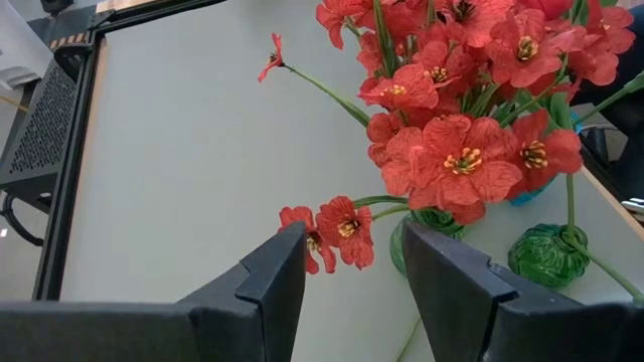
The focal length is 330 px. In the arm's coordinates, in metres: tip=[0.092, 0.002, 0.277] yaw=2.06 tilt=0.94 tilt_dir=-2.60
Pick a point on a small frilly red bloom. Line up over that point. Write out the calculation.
Small frilly red bloom: at (343, 230)
Where the gripper would land: (356, 351)
Gap right in the image ≈ -0.004 m
Gap up in the image ≈ 0.016 m
Image right, in the arm's axes = (cos(yaw), sin(yaw)) = (cos(2.06), sin(2.06)) = (-0.470, 0.883)
Image up, in the arm's axes = (-sin(yaw), cos(yaw)) = (-0.883, -0.470)
Move = gap right × image right + gap up × image up = -0.004 × (-0.470, 0.883) + 0.016 × (-0.883, -0.470) = (-0.012, -0.011) m
New position = tip + move = (0.092, 0.002) + (-0.012, -0.011) = (0.080, -0.009) m
Distance to move = √((-0.012)² + (-0.011)²) = 0.016 m
Lined up already (within 0.02 m)? 0.016 < 0.02, so yes
